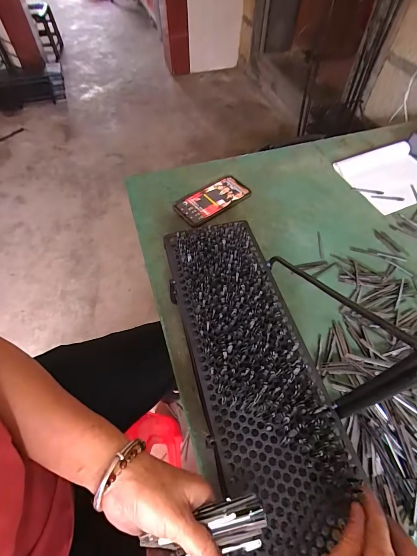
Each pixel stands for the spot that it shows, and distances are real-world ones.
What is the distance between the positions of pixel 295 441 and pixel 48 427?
0.805 ft

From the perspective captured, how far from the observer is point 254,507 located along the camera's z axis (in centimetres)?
26.9

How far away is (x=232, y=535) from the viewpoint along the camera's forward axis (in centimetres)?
25.9

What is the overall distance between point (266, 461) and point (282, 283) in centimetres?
28.9

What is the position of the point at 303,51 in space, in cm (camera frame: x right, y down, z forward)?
(63.7, -151.8, 196.8)

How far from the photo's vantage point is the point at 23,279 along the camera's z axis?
1250 mm

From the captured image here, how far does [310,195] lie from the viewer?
0.637 meters

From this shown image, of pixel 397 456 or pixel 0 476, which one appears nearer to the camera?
pixel 0 476

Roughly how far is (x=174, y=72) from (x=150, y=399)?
2548 millimetres

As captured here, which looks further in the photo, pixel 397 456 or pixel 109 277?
pixel 109 277

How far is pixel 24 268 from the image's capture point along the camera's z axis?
128.6cm

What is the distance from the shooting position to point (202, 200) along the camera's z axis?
0.621 meters

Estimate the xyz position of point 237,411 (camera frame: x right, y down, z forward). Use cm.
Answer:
(3.3, 15.2, 33.5)

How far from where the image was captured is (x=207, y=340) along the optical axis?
37.8cm

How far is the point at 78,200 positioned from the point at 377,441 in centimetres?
157.7

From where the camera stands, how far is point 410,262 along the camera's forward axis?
553 millimetres

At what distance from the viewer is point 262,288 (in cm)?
41.4

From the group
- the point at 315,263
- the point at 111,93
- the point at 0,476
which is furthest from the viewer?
the point at 111,93

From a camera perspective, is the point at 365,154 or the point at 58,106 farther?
the point at 58,106

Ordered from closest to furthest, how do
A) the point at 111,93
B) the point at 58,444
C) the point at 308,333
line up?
the point at 58,444 < the point at 308,333 < the point at 111,93

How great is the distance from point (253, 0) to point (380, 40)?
60.37 inches

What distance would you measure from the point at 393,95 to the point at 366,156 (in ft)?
2.536

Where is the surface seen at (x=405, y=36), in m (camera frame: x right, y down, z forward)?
(0.715, -0.875, 1.067)
